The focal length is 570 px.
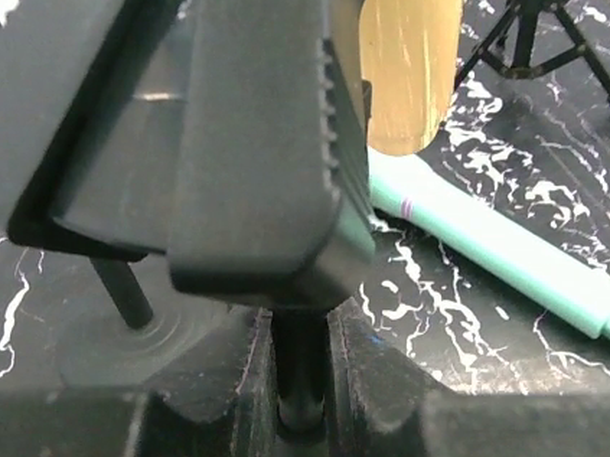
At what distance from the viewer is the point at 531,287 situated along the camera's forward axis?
324mm

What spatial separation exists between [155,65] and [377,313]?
29.5cm

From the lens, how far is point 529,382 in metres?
0.305

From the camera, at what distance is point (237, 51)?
6.1 centimetres

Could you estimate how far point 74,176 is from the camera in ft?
0.226

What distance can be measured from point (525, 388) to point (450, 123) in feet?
0.793

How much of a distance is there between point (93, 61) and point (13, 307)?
1.206 ft

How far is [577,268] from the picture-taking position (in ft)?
1.040

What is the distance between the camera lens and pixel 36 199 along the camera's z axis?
0.222 ft

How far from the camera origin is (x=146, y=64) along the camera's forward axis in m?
0.069

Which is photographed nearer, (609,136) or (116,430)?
(116,430)

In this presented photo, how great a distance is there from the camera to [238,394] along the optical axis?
74mm

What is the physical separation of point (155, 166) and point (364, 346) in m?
0.050

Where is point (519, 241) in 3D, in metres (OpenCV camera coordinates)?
(0.128, 0.008, 0.334)

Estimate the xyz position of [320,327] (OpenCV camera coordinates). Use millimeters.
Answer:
(3, 19, 106)

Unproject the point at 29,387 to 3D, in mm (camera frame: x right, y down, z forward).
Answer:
(-165, 95, 338)

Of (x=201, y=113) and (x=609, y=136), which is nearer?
(x=201, y=113)

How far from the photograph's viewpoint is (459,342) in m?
0.327

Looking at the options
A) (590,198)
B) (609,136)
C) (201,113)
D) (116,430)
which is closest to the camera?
(116,430)

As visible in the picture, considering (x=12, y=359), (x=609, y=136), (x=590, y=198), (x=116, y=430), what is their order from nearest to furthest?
1. (x=116, y=430)
2. (x=12, y=359)
3. (x=590, y=198)
4. (x=609, y=136)

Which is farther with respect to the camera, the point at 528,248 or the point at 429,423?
the point at 528,248

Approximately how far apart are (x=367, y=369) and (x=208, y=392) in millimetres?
25
